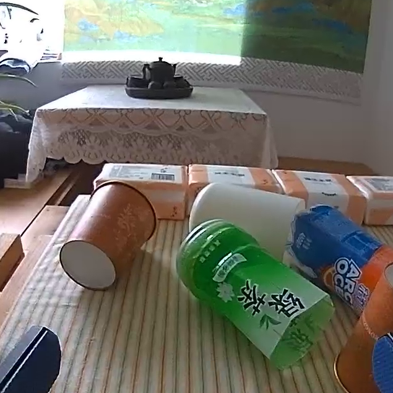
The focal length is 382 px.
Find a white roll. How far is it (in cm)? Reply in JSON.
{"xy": [244, 204], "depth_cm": 35.3}
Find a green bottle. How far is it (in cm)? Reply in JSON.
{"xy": [252, 291], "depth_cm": 25.3}
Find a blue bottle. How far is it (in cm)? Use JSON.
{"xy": [339, 242], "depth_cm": 31.7}
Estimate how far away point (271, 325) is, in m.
0.236
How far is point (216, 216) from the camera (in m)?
0.352
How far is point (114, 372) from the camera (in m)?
0.239
